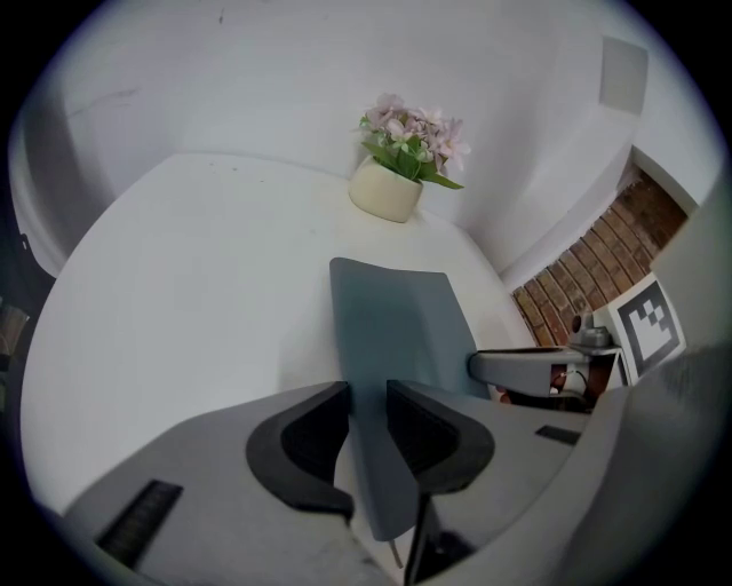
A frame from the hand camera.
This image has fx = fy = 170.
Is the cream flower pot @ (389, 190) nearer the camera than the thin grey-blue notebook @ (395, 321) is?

nope

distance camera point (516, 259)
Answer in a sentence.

The camera depth at point (516, 259) is 46.1 cm.

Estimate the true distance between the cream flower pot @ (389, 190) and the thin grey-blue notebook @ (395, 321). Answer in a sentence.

The vector from the cream flower pot @ (389, 190) to the thin grey-blue notebook @ (395, 321) has a length of 21.2 cm.

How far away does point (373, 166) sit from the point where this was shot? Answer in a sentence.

In this image, the depth of point (373, 166) is roughly 23.1 cm.

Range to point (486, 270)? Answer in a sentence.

Point (486, 270) appears at a camera distance of 39.8 cm.

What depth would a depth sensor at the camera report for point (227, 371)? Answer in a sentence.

The z-distance from the camera to point (227, 371) is 8.8 cm.

